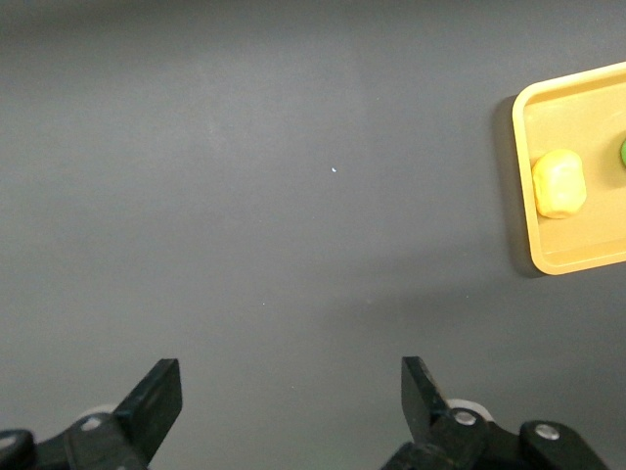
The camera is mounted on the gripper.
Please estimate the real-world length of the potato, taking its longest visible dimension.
0.089 meters
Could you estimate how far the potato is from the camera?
0.484 meters
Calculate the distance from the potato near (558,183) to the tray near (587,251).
0.132 meters
